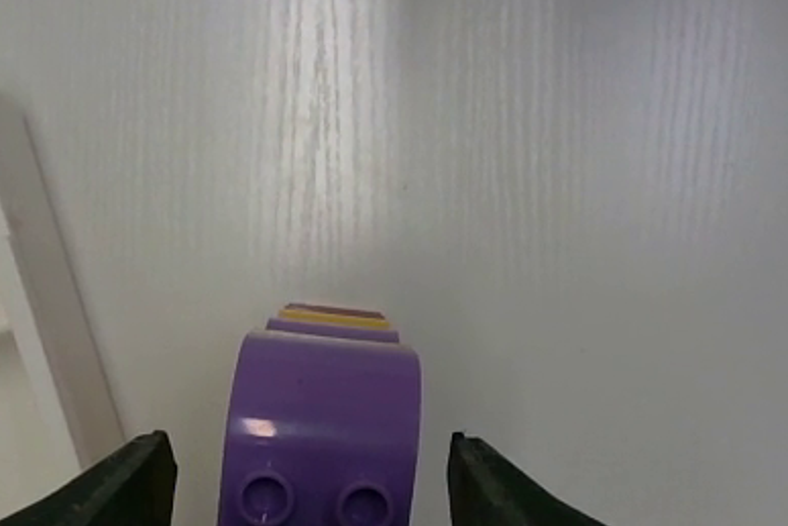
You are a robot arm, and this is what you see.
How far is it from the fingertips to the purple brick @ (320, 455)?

That's about 16 mm.

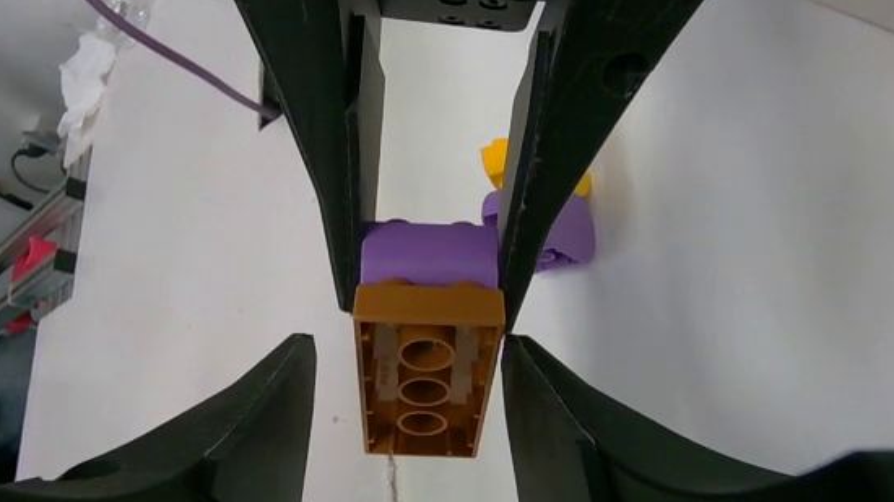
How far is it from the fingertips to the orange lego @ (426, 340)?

That's about 6 mm.

